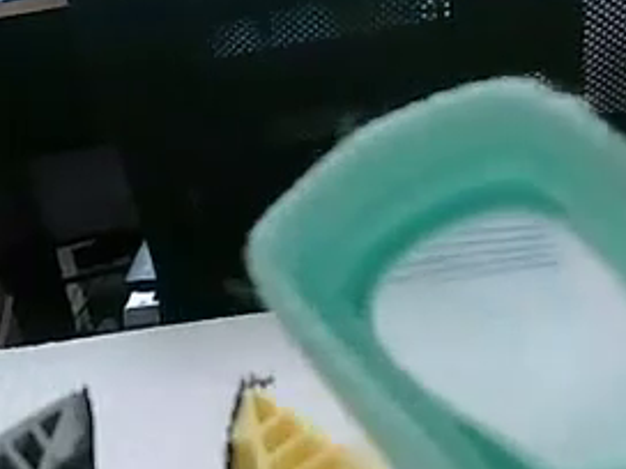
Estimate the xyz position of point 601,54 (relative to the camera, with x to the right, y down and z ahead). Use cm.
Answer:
(15.2, -9.6, 58.6)

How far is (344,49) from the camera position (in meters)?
0.568

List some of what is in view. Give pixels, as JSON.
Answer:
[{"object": "pouch", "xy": [583, 329]}]

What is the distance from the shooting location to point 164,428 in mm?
431

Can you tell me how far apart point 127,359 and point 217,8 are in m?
0.194

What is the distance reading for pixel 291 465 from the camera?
0.112 metres

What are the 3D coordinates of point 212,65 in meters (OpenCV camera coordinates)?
(-0.054, -0.092, 0.567)

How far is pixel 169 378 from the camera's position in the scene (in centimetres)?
46.9

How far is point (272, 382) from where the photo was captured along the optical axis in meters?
0.452

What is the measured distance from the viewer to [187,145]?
59.0 cm

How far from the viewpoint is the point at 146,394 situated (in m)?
0.459

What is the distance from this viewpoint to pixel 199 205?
0.610 metres
